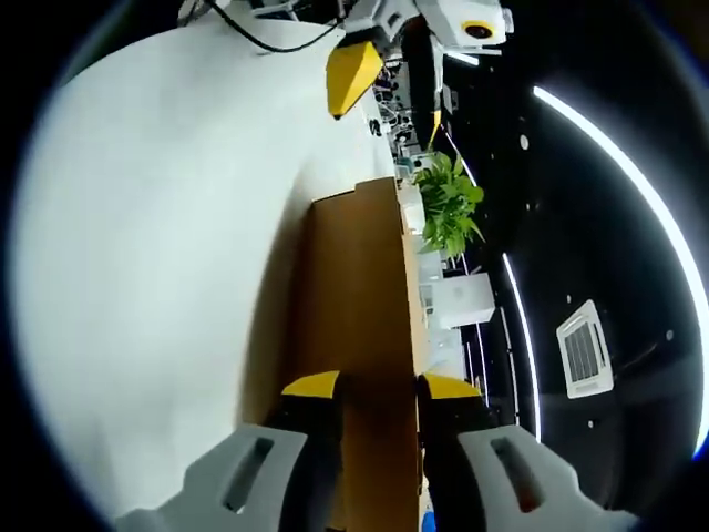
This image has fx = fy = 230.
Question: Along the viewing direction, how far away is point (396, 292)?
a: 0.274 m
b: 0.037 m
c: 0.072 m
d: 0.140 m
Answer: d

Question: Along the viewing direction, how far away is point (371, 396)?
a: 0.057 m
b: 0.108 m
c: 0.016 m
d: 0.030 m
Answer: b

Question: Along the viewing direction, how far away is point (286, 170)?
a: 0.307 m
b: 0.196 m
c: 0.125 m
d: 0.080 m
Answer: b

